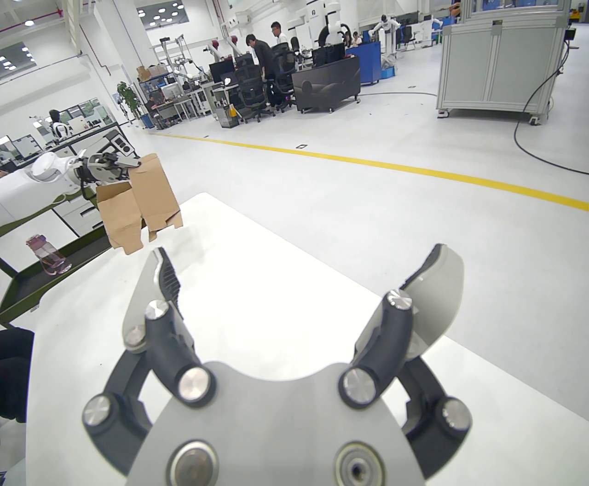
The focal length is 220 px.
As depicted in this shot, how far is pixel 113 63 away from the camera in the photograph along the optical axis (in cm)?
358.7

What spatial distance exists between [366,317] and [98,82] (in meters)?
5.47

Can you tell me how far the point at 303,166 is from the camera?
6.925 ft

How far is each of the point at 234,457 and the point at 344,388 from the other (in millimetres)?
30

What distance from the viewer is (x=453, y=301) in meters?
0.07

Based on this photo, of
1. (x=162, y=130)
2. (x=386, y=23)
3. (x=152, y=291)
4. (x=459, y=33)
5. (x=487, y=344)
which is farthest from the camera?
(x=386, y=23)

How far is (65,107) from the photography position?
130.31 inches

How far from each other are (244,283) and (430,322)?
0.40 meters

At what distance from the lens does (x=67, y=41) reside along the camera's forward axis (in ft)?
10.41

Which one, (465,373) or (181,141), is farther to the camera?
(181,141)

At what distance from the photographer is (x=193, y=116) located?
3.70 m

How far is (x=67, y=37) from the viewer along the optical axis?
3163 mm

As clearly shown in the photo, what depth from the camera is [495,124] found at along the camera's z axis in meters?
2.00

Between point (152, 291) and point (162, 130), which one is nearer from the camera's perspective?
point (152, 291)

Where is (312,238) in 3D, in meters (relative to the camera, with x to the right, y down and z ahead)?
(0.131, 0.050, 1.344)

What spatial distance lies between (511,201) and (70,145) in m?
2.55

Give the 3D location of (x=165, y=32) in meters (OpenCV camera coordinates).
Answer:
(-2.430, -3.813, 3.957)

